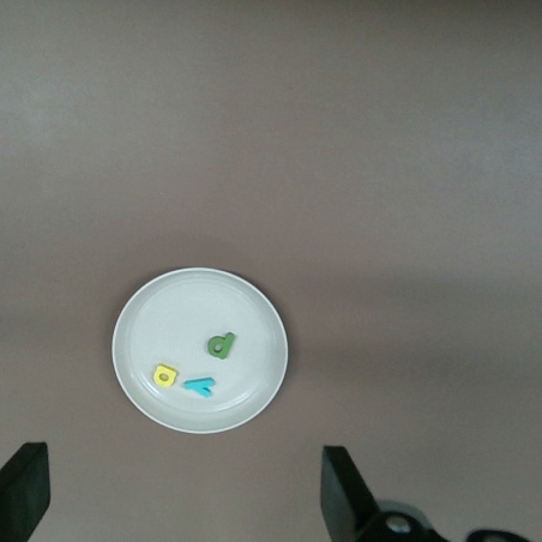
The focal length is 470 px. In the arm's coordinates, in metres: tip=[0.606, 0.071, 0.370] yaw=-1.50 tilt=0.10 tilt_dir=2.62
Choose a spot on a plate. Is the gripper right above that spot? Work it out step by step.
Plate: pixel (182, 309)
Going straight down, the gripper lands at: (224, 278)
Offset right in the image ≈ -0.048 m
Offset up in the image ≈ -0.039 m
Image right, in the arm's axes = (cos(yaw), sin(yaw)) = (cos(-1.50), sin(-1.50)) = (0.071, -0.997)
Image up, in the arm's axes = (-sin(yaw), cos(yaw)) = (0.997, 0.071)
Move = offset right · image right + offset up · image up = -0.048 · (0.071, -0.997) + (-0.039) · (0.997, 0.071) = (-0.042, 0.045) m
Goal = tip + move = (0.606, 0.071) + (-0.042, 0.045) = (0.564, 0.116) m
Distance to move = √((-0.042)² + 0.045²) = 0.062 m
Lined up (within 0.02 m)? 0.062 ≥ 0.02, so no
